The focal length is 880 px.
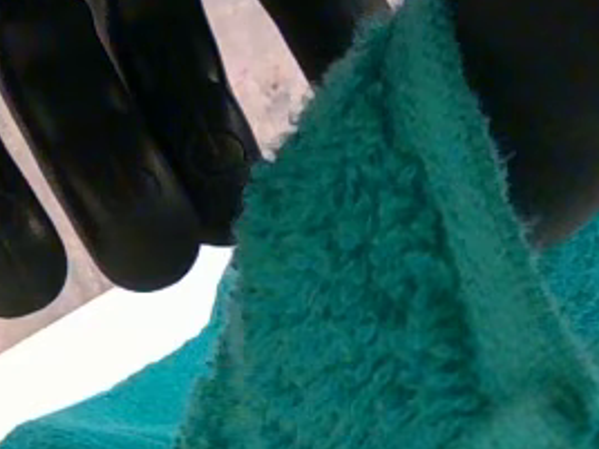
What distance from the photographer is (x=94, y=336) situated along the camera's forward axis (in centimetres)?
55.9

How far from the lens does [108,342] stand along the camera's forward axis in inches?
21.13

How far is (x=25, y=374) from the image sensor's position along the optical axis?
0.542m

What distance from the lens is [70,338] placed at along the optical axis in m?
0.572

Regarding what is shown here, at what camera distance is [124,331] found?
1.784 ft

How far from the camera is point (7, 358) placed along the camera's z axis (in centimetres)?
58.7

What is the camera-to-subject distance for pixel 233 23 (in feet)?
2.323
